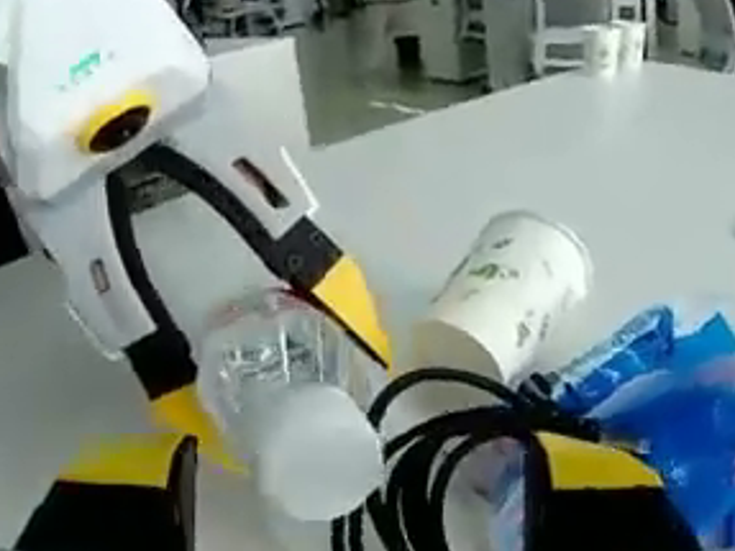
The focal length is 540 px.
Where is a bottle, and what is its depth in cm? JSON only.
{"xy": [254, 349], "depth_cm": 16.1}
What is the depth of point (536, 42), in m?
2.553
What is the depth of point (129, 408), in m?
0.267
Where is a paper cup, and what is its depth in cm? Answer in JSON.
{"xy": [526, 270], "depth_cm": 23.5}
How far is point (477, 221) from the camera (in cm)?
41.6
